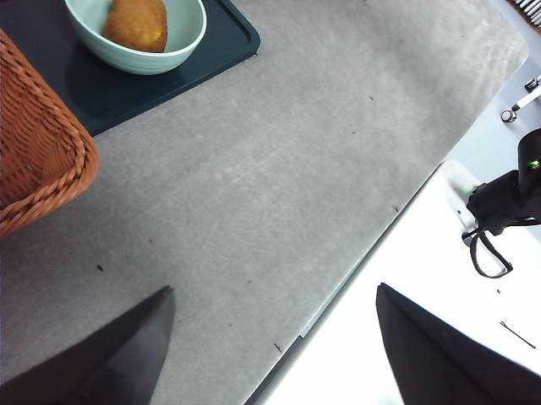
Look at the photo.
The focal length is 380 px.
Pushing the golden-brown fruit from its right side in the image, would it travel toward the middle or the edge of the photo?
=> The edge.
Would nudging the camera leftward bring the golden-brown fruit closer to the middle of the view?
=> Yes.
